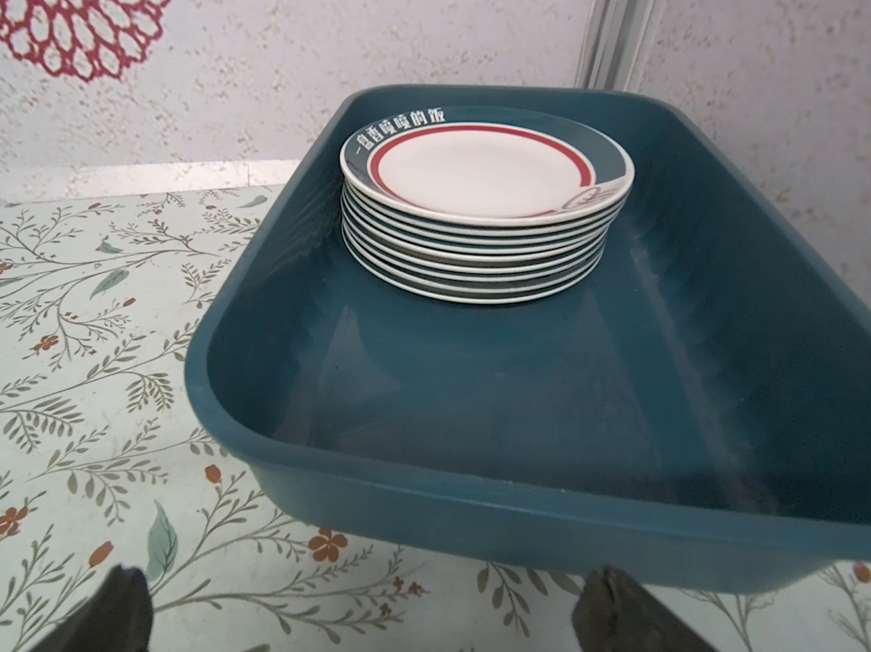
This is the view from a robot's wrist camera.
> Looking at the image, how far left or right of the fingertips is the teal plastic bin seen at (609, 393)? (Unit: centimeters) Leave out the unit. Positive means right.
12.2
> How far from the camera would you say the teal plastic bin seen at (609, 393) is? (Unit: centimeters) Leave out the unit.
23.4
